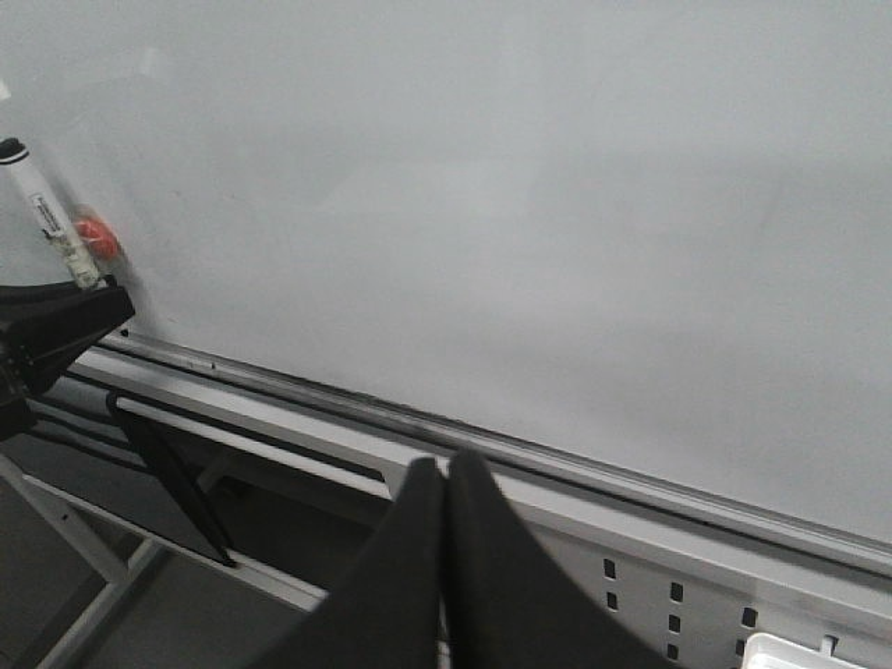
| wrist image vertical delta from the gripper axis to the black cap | Up: 0.024 m. |
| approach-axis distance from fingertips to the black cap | 0.289 m. |
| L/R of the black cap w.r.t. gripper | Left. |
